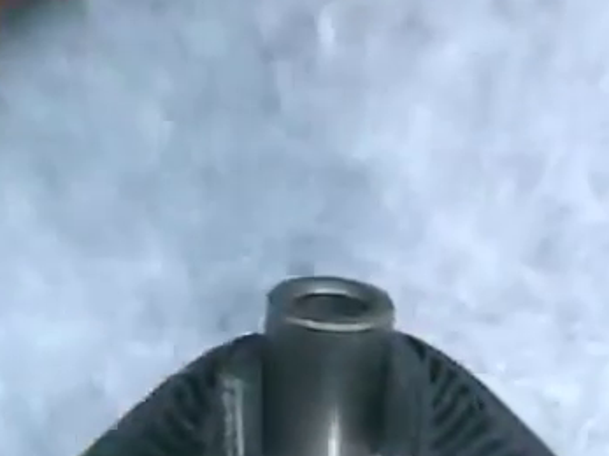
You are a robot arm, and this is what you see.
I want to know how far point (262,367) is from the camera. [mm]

~117 mm

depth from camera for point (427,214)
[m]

~0.135 m

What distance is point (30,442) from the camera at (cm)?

~16.3 cm

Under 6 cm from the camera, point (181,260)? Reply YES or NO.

NO

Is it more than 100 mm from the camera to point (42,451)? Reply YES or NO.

YES

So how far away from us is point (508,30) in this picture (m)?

~0.122 m

